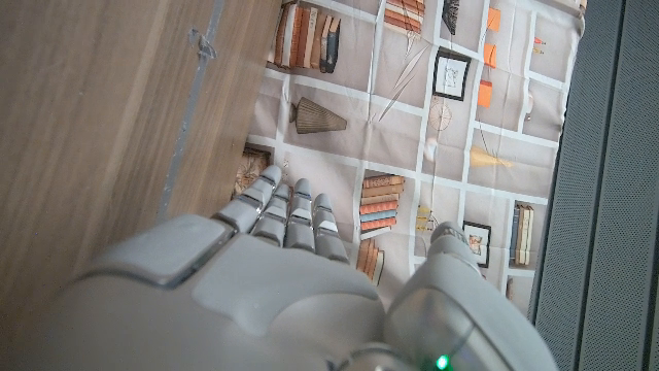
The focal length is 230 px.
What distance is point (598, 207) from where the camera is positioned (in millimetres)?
1080

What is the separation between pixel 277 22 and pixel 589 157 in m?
1.569

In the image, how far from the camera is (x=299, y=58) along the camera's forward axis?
52.6 cm

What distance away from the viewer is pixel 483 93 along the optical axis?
24.42 inches

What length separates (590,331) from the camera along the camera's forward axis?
101.6cm

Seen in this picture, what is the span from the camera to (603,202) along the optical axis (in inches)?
42.08

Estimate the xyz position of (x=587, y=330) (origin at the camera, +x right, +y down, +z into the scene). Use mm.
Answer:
(1137, 565, 1025)

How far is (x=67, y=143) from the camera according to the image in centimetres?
13.2

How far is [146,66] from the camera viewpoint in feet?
0.580

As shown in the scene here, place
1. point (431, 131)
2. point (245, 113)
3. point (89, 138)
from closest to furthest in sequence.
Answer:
point (89, 138)
point (245, 113)
point (431, 131)

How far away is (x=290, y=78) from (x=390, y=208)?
375 mm

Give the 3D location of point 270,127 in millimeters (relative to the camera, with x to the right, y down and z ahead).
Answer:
(-145, -141, 525)

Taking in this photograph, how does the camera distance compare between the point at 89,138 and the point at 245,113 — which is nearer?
the point at 89,138

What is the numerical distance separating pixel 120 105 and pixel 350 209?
44.8 cm

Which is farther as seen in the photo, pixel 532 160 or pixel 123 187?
pixel 532 160

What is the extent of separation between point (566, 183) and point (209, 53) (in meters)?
1.686

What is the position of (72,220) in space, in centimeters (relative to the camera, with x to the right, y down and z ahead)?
(-16.7, 1.6, 14.6)

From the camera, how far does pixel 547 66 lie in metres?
0.663

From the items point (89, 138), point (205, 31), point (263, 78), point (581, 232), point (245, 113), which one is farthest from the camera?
point (581, 232)

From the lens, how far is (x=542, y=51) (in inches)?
25.90

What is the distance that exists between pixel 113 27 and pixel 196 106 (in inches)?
4.82

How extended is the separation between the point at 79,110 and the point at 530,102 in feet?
2.963

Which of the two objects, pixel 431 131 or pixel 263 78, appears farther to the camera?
pixel 431 131
